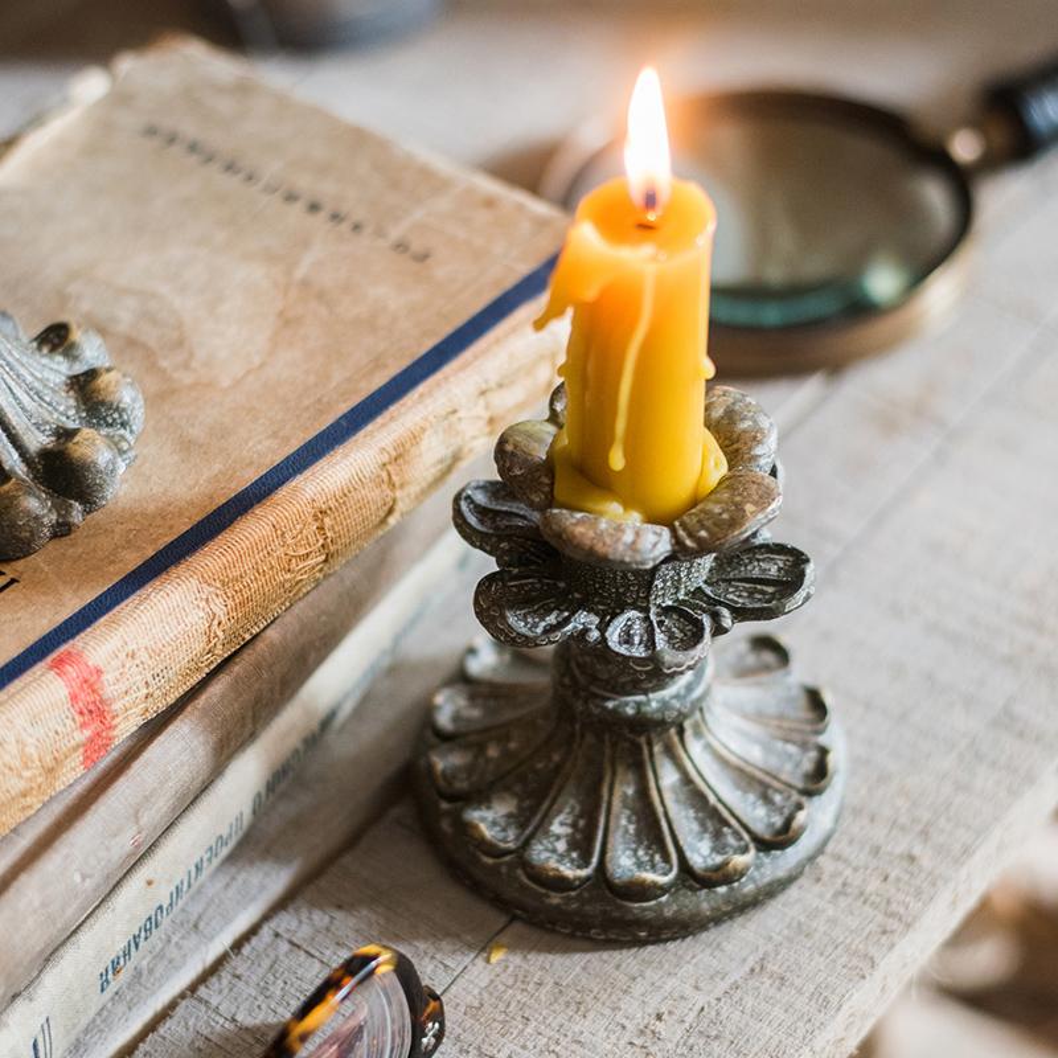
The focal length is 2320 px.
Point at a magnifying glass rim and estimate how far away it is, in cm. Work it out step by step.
Pixel: (851, 322)
Opposite edges: (672, 103), (926, 325)
Apparent size = sqrt((926 - 672)^2 + (325 - 103)^2) = 337 px
Real size: about 8.1 cm
Distance from the camera = focal length * real size / apparent size = 2320 * 8.1 / 337 = 55.8 cm
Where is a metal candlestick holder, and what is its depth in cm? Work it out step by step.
Pixel: (630, 704)
Opposite edges: (618, 938), (709, 390)
Apparent size = sqrt((709 - 618)^2 + (938 - 390)^2) = 556 px
Real size: about 10.4 cm
Distance from the camera = focal length * real size / apparent size = 2320 * 10.4 / 556 = 43.4 cm
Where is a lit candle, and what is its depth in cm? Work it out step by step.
Pixel: (636, 333)
Opposite edges: (632, 520), (648, 68)
Apparent size = sqrt((648 - 632)^2 + (520 - 68)^2) = 452 px
Real size: about 7.3 cm
Distance from the camera = focal length * real size / apparent size = 2320 * 7.3 / 452 = 37.5 cm
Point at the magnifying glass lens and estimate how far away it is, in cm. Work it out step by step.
Pixel: (810, 204)
Opposite edges: (595, 156), (956, 244)
Apparent size = sqrt((956 - 595)^2 + (244 - 156)^2) = 372 px
Real size: about 9.4 cm
Distance from the camera = focal length * real size / apparent size = 2320 * 9.4 / 372 = 58.6 cm
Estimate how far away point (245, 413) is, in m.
0.46
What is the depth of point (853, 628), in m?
0.50
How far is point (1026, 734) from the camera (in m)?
0.48
